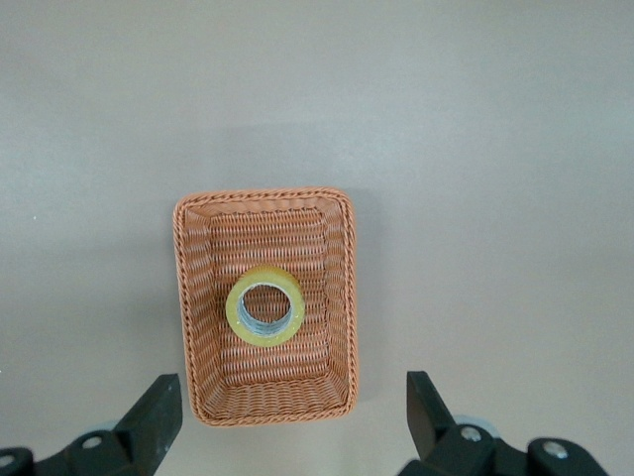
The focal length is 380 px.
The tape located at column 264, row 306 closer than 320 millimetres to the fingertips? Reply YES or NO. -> NO
